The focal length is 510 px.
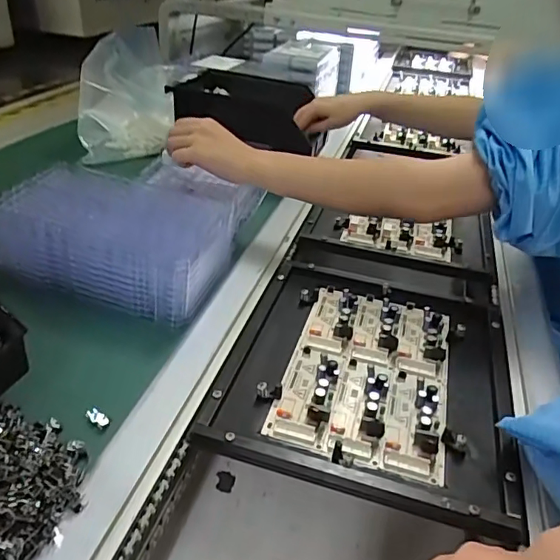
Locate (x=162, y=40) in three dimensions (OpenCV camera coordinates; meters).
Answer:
(-0.301, -0.612, 1.303)

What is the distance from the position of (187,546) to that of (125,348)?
173mm

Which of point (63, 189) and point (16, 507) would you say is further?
point (63, 189)

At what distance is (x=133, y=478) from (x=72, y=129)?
59.0cm

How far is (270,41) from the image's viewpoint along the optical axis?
45.39 inches

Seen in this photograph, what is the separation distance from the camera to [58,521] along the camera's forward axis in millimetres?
306

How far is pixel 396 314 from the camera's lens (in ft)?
1.653

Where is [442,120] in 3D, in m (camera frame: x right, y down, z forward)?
(0.243, -0.239, 0.774)

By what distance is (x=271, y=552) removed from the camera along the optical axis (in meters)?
0.422

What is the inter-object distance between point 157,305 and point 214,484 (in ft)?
0.564

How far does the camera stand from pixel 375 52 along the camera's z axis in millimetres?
1239

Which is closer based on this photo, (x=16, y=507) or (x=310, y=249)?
(x=16, y=507)

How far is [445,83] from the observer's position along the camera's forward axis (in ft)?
4.082

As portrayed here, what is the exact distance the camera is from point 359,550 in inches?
16.82

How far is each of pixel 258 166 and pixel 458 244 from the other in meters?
0.265

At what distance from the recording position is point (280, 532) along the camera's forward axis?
438 mm

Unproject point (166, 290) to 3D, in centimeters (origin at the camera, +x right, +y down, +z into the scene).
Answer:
(-10.2, 0.9, 45.7)

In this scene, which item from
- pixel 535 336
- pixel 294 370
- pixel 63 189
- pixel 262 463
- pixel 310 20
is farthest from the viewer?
pixel 310 20

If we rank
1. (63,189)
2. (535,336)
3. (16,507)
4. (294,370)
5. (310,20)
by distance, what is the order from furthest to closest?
(310,20) → (535,336) → (63,189) → (294,370) → (16,507)

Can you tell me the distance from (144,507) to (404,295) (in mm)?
320

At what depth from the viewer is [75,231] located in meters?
0.455

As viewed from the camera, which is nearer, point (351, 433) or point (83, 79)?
point (351, 433)

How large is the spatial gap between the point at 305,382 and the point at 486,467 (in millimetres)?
150
